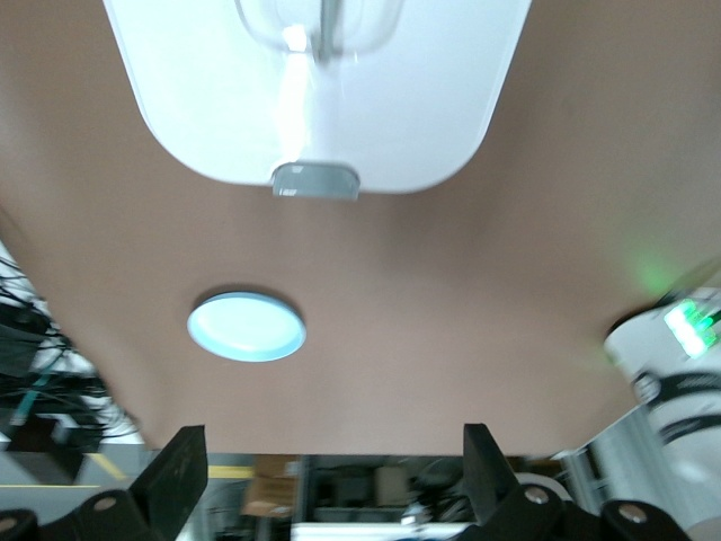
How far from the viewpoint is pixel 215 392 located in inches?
36.05

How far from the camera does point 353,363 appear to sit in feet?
2.73

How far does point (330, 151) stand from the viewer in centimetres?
30.9

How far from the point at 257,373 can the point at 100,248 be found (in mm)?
383

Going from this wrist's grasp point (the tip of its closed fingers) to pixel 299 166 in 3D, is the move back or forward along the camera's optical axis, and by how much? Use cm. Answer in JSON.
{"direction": "forward", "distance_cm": 15.3}

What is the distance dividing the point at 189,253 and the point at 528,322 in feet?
1.82

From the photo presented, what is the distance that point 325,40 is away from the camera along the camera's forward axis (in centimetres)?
25.3

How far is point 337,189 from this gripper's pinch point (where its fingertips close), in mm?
208

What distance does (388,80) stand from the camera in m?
0.27

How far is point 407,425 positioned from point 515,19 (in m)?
0.97

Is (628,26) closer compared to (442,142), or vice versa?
(442,142)

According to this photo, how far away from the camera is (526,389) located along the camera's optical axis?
3.050 ft

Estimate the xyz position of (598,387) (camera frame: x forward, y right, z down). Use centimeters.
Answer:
(93.4, 50.9, 24.8)

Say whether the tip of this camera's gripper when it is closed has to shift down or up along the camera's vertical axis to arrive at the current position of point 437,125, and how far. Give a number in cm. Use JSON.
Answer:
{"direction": "up", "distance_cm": 16.0}

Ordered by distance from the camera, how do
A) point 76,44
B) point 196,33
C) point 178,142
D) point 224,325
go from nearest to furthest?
point 196,33 → point 178,142 → point 76,44 → point 224,325

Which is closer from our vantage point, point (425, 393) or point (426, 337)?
point (426, 337)

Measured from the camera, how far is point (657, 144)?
19.26 inches

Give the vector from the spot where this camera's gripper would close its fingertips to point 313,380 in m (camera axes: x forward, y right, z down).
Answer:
(0.717, -0.088, 0.158)

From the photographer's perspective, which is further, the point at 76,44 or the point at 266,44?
the point at 76,44

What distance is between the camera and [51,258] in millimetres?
602

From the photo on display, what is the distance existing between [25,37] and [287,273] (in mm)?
379

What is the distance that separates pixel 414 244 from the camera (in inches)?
23.48

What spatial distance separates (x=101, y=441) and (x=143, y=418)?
129 millimetres

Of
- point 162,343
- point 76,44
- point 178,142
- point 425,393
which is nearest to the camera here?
point 178,142

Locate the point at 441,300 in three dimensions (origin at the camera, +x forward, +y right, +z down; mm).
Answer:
(692, 124, 44)

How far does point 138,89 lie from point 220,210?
0.906ft

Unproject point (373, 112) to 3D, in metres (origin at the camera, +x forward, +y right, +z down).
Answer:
(0.288, 0.007, -0.106)
